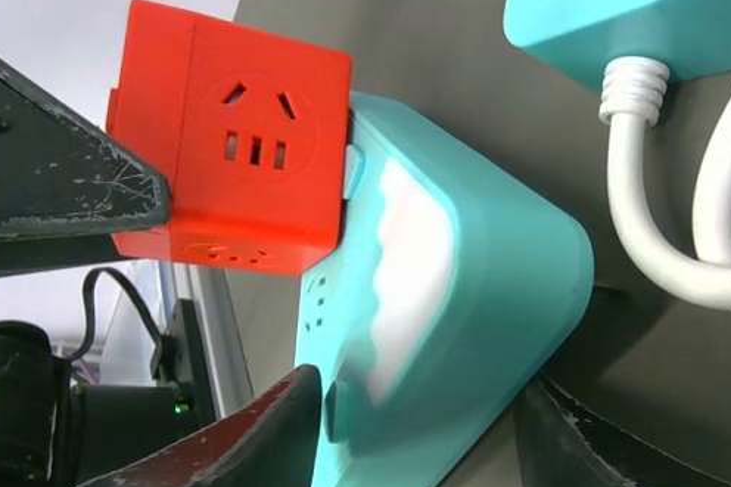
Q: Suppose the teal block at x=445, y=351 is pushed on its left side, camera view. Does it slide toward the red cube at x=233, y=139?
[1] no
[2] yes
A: 1
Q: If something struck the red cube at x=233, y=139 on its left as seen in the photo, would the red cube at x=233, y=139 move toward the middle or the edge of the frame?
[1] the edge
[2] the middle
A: 2
